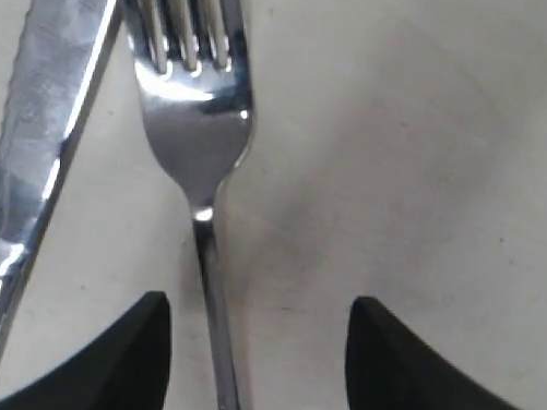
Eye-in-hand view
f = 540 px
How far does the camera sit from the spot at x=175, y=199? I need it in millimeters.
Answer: The distance from the camera to the spot at x=175, y=199 is 131 mm.
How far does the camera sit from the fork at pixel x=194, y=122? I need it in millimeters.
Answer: The distance from the camera to the fork at pixel x=194, y=122 is 123 mm.
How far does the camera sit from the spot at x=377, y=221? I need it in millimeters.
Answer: The distance from the camera to the spot at x=377, y=221 is 132 mm.
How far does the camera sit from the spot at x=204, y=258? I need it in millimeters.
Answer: The distance from the camera to the spot at x=204, y=258 is 135 mm.
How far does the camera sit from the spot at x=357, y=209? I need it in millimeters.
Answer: The distance from the camera to the spot at x=357, y=209 is 131 mm.
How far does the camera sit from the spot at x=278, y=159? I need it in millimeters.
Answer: The distance from the camera to the spot at x=278, y=159 is 127 mm.
